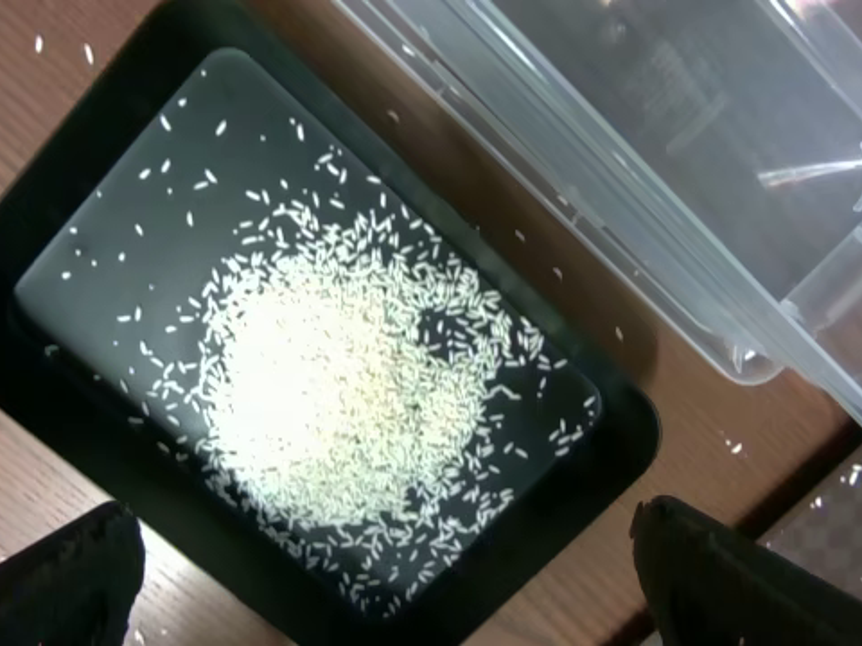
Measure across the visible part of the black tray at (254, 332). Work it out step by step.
Real span ≈ 27.8 cm
Edges: (49, 144), (523, 580)
Apparent span = √((523 − 49)² + (580 − 144)²) = 644 px
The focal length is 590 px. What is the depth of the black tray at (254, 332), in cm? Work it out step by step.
Distance = focal length × real span ÷ apparent span = 590 × 27.8 ÷ 644 = 25.5 cm
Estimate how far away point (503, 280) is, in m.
0.270
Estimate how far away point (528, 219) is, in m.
0.269
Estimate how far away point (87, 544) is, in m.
0.079
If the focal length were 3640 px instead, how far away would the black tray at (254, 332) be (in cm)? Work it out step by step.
Distance = focal length × real span ÷ apparent span = 3640 × 27.8 ÷ 644 = 157.1 cm
